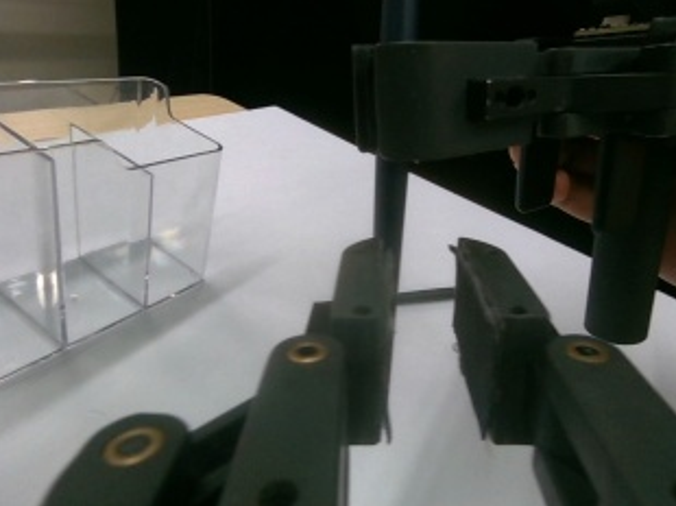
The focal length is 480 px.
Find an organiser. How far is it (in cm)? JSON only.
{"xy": [64, 177], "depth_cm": 17.0}
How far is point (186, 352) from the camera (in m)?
0.232
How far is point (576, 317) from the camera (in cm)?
36.6
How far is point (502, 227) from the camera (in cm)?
46.9
